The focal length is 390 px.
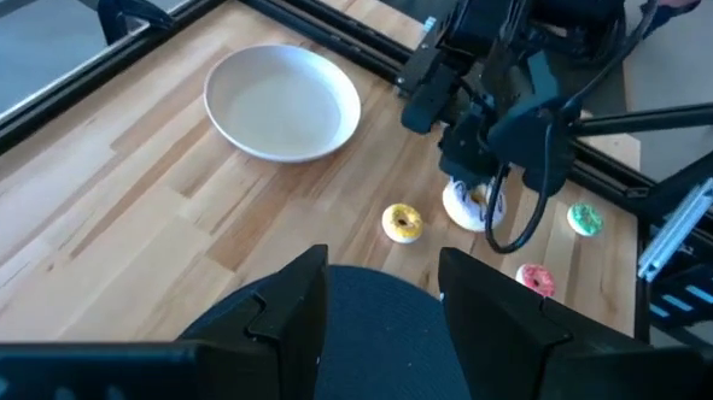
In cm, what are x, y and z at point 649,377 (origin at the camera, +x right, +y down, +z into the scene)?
(3.2, 1.9, 4.2)

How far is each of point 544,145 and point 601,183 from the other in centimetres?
37.7

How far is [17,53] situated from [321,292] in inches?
84.82

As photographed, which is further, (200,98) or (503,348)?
(200,98)

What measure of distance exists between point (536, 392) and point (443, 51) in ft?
1.798

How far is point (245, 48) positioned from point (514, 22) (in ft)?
1.202

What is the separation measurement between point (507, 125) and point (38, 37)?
213.1 centimetres

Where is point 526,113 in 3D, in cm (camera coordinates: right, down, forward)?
(12.8, -6.5, 29.3)

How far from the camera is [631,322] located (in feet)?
1.646

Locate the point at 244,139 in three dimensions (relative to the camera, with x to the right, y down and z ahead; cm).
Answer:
(-14.0, -7.6, 48.7)

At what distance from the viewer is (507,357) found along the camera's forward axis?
7.1 cm

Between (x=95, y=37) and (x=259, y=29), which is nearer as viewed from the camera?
(x=259, y=29)

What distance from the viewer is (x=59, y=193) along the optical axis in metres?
0.406

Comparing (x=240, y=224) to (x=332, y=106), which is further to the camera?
(x=332, y=106)

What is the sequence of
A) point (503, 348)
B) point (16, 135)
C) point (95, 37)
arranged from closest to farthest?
1. point (503, 348)
2. point (16, 135)
3. point (95, 37)

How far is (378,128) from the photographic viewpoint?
569 millimetres

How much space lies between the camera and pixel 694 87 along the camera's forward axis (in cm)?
276.7

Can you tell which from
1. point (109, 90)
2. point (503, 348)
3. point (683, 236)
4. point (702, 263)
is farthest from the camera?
point (702, 263)

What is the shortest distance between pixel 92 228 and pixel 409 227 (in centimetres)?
34.4

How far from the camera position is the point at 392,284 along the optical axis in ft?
1.451

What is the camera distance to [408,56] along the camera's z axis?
2.112 ft

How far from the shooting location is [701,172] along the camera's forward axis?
1.705ft

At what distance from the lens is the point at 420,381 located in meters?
0.395
